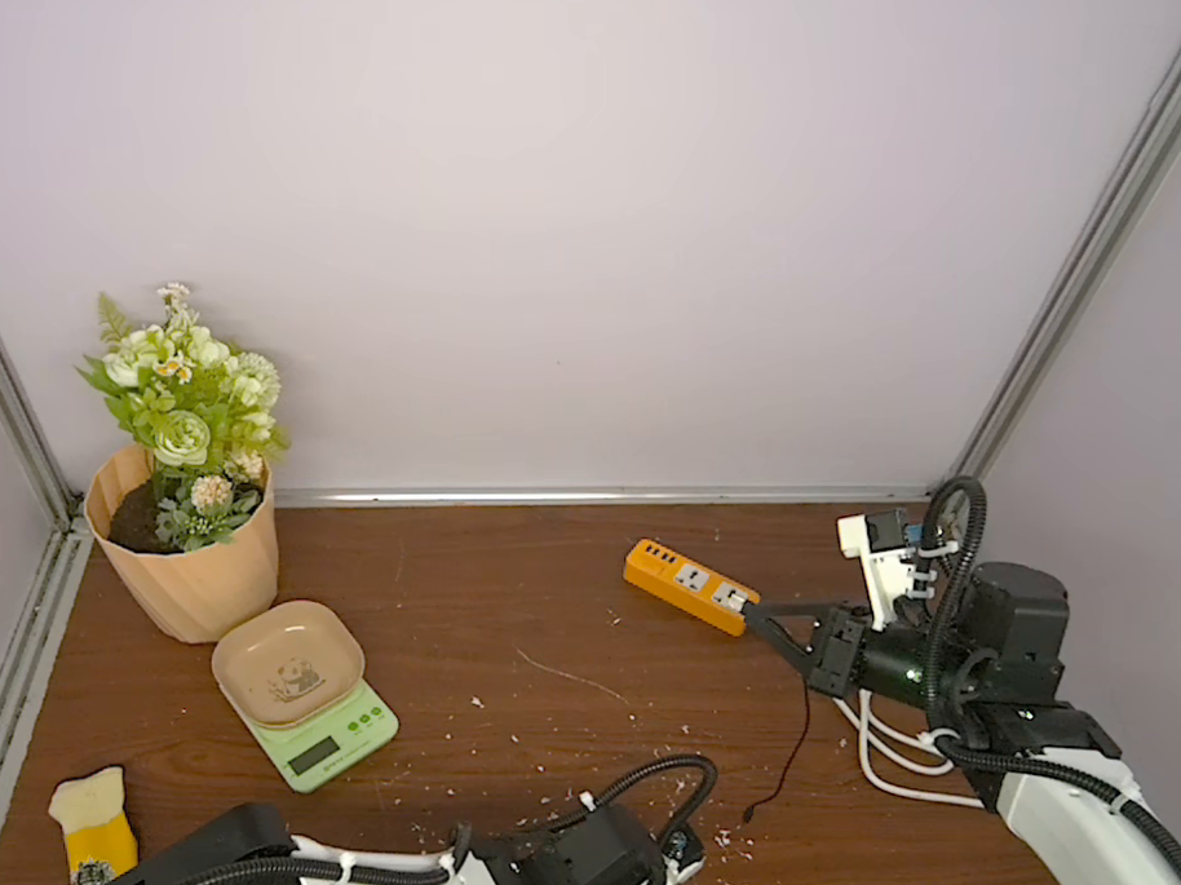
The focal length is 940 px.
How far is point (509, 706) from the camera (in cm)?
103.6
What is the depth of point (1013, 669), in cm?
63.6
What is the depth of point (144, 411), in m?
0.90
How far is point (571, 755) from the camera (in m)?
1.00
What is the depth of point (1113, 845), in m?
0.51
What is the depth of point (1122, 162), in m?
0.91
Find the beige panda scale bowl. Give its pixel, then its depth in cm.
(288, 660), 102.9 cm
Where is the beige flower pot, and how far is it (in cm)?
(229, 589), 99.2 cm
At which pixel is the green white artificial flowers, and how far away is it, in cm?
(204, 412), 94.0 cm
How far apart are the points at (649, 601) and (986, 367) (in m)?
0.47
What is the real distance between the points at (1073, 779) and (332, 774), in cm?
64.8
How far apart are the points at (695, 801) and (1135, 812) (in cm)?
28.5
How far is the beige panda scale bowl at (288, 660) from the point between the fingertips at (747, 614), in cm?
49.4
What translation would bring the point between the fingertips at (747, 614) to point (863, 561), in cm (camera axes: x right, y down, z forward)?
6.6, -4.3, -7.3
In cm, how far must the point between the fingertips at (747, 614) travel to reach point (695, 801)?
16.8
